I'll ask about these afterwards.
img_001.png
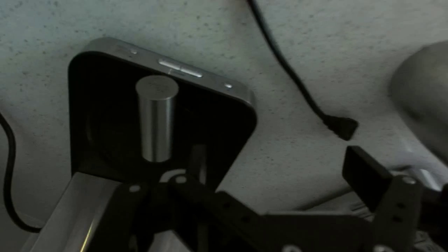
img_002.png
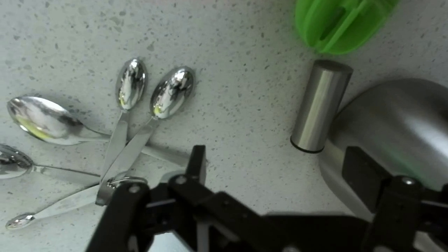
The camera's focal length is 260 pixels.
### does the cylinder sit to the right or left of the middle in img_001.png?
left

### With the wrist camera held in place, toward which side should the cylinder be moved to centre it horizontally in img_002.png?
left

